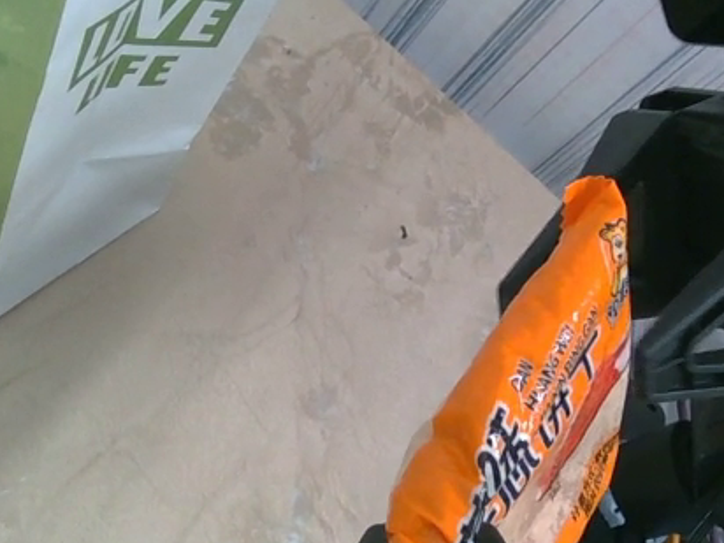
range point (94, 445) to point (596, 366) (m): 0.226
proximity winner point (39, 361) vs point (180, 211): point (39, 361)
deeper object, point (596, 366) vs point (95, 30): point (95, 30)
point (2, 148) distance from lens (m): 0.205
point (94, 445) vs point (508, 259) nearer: point (94, 445)
